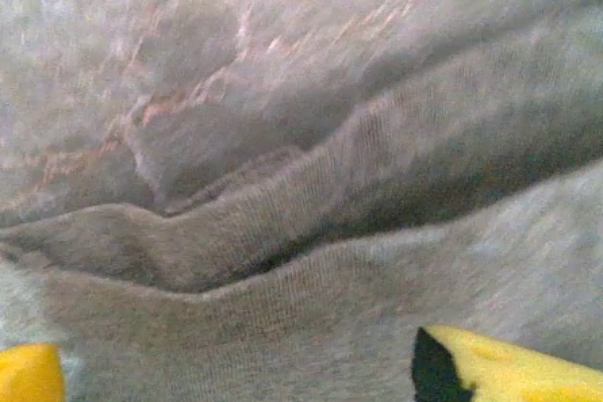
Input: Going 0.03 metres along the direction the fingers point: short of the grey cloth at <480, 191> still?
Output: Yes
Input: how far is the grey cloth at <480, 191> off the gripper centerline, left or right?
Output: Right: 62 millimetres
